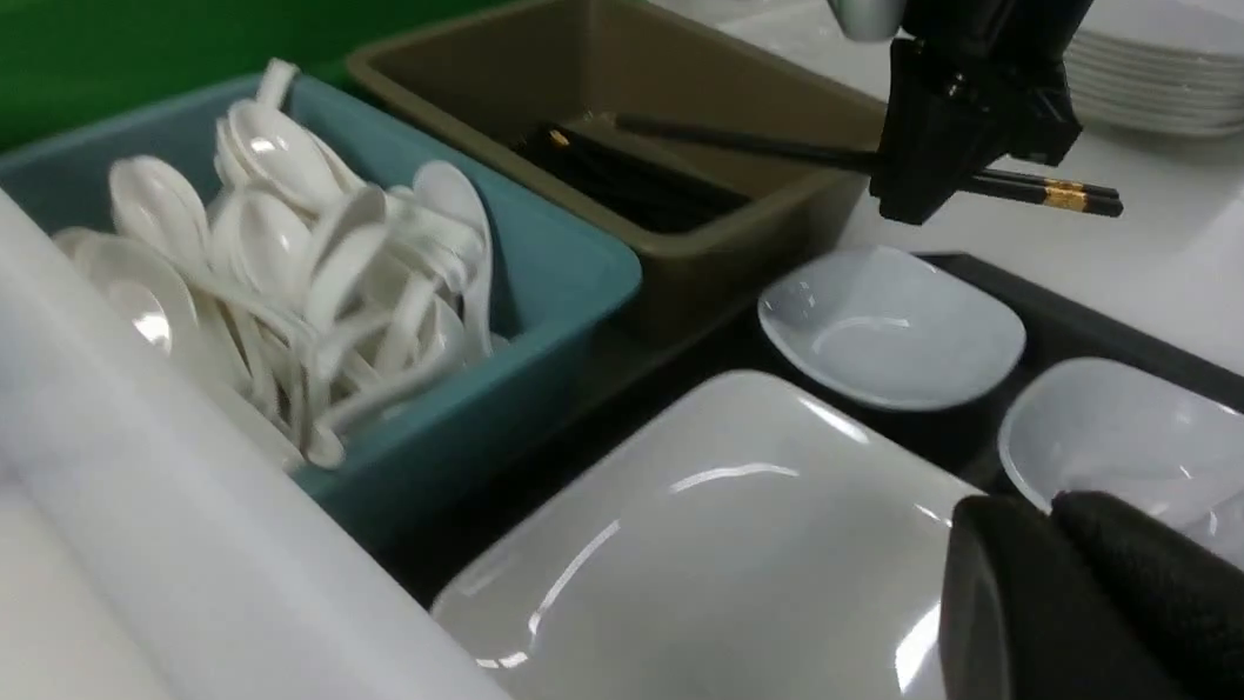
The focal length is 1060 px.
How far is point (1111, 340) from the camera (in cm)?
56.8
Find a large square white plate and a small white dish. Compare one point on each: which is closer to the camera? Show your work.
Large square white plate: pixel (711, 587), depth ≈ 45.8 cm
Small white dish: pixel (900, 337), depth ≈ 59.8 cm
Compare the depths: 45.8 < 59.8
Closer to the camera: large square white plate
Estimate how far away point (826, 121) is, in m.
0.67
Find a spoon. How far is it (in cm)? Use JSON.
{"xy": [1177, 499], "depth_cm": 49.8}
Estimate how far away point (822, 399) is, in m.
0.55
